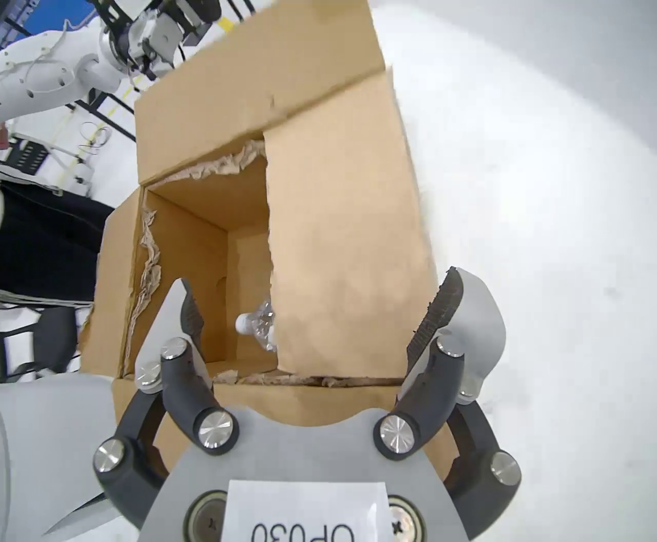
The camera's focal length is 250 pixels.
From where this photo was taken, how far away is the box located at [346, 239] in centimeters? Use a full sentence.
The camera sees the box located at [346, 239] at a depth of 18.3 centimetres.

the depth at the white cap located at [243, 323] in centimeters? Use a full sentence.
Looking through the camera, the white cap located at [243, 323] is about 32.5 centimetres away.

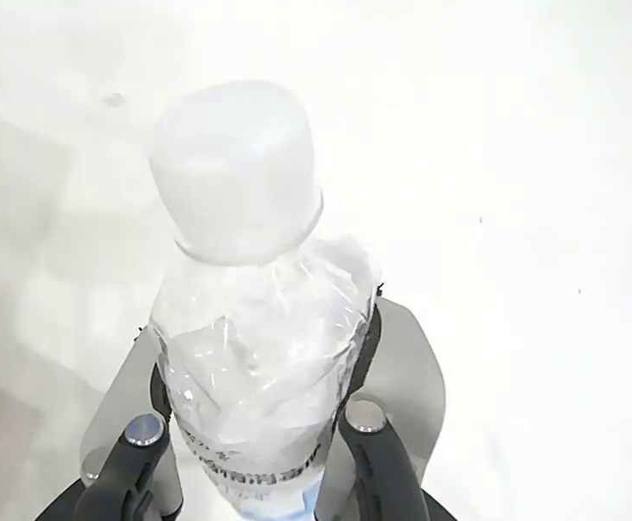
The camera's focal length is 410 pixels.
From where this photo was taken, how far away is pixel [182, 14] in centimeters? Use a full sentence.
The camera sees pixel [182, 14] at a depth of 23.1 centimetres.

the depth at pixel [48, 67] in centimeters? Use a full sentence.
Looking through the camera, pixel [48, 67] is about 22.5 centimetres away.

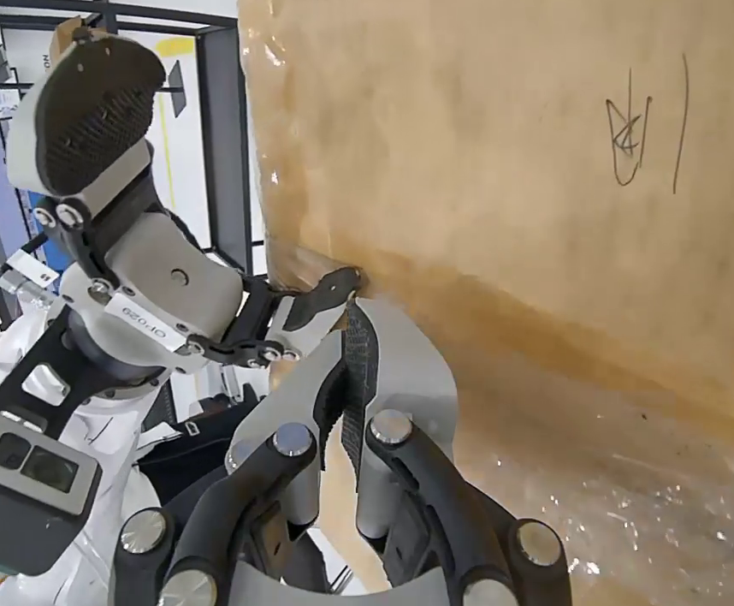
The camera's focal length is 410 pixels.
From where this photo was taken, how far away is pixel [101, 404] in centimeters? Use a full sentence.
The camera sees pixel [101, 404] at a depth of 23.5 centimetres.

the depth at pixel [44, 149] in centimeters? Use a full sentence.
Looking through the camera, pixel [44, 149] is about 11.4 centimetres away.

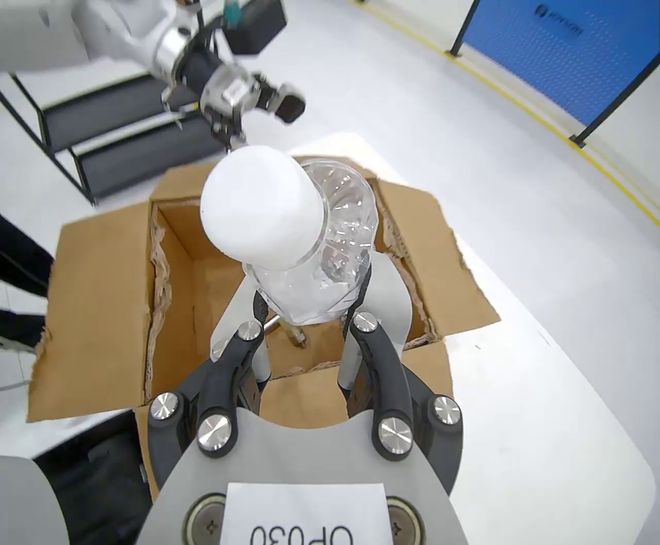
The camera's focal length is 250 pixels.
From where this photo was taken, how far away is the dark metal rack located at [137, 158] in centimeters? Use a full sentence.
The camera sees the dark metal rack located at [137, 158] at a depth of 131.3 centimetres.

the depth at pixel [431, 258] in centimeters? Use a full sentence.
Looking through the camera, pixel [431, 258] is about 32.4 centimetres away.

